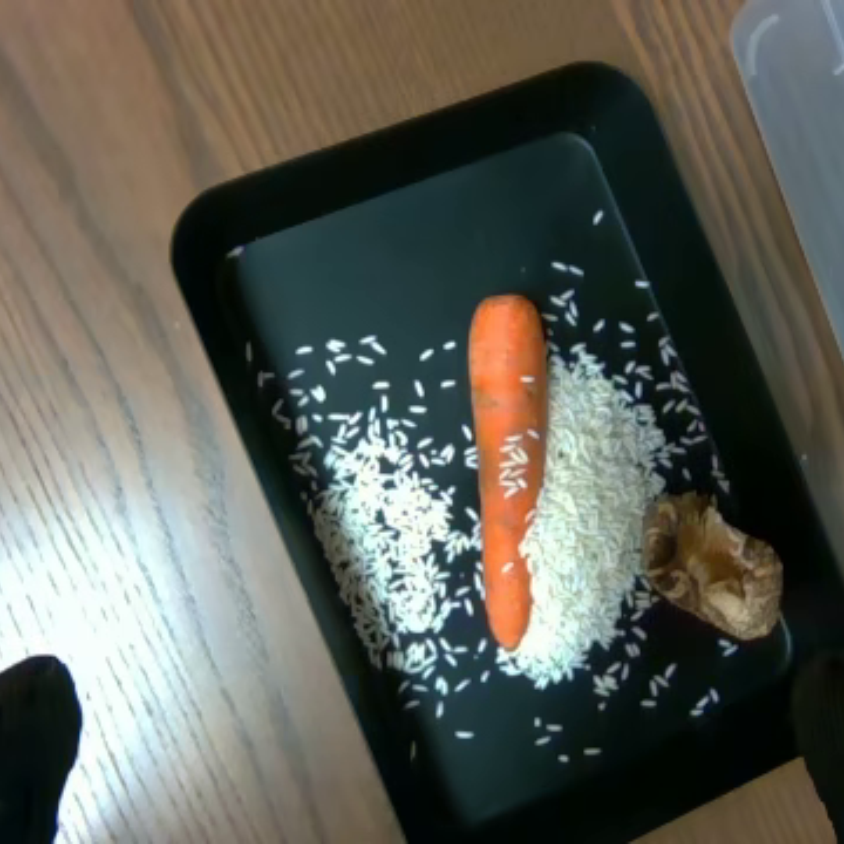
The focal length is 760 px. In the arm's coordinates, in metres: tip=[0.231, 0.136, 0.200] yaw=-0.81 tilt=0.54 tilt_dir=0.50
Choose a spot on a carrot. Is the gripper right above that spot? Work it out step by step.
Carrot: at (509, 350)
Spot straight below the gripper: (356, 540)
Offset right in the picture: about 0.056 m
Offset up in the picture: about 0.073 m
Picture right, in the arm's axes = (cos(yaw), sin(yaw)) = (cos(-0.81), sin(-0.81)) = (0.689, -0.724)
Picture up, in the arm's axes = (-sin(yaw), cos(yaw)) = (0.724, 0.689)
Move = offset right * picture right + offset up * picture up = 0.056 * (0.689, -0.724) + 0.073 * (0.724, 0.689) = (0.091, 0.010) m
Goal = tip + move = (0.231, 0.136) + (0.091, 0.010) = (0.322, 0.146) m
Length of the move = sqrt(0.091^2 + 0.010^2) = 0.092 m
Lined up (within 0.02 m)? 0.092 >= 0.02, so no
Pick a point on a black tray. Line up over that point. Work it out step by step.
Black tray: at (425, 219)
Spot straight below the gripper: (356, 540)
Offset right in the picture: about 0.026 m
Offset up in the picture: about 0.130 m
Picture right, in the arm's axes = (cos(yaw), sin(yaw)) = (cos(-0.81), sin(-0.81)) = (0.689, -0.724)
Picture up, in the arm's axes = (-sin(yaw), cos(yaw)) = (0.724, 0.689)
Move = offset right * picture right + offset up * picture up = 0.026 * (0.689, -0.724) + 0.130 * (0.724, 0.689) = (0.112, 0.071) m
Goal = tip + move = (0.231, 0.136) + (0.112, 0.071) = (0.343, 0.207) m
Length of the move = sqrt(0.112^2 + 0.071^2) = 0.133 m
Lined up before moving (within 0.02 m)? 0.133 >= 0.02, so no
